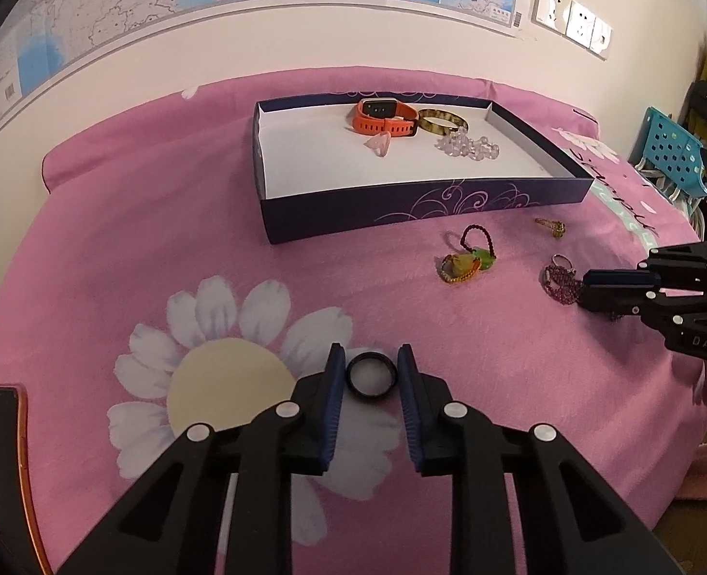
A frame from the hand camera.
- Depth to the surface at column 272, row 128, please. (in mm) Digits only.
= 262
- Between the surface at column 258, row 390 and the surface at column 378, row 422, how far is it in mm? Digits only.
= 52
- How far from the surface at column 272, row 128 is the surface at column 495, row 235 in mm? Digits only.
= 232
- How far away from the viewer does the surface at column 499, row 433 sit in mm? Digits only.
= 69
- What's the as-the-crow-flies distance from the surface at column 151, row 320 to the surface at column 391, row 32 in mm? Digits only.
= 421
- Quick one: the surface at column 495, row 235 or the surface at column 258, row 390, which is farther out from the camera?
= surface at column 495, row 235
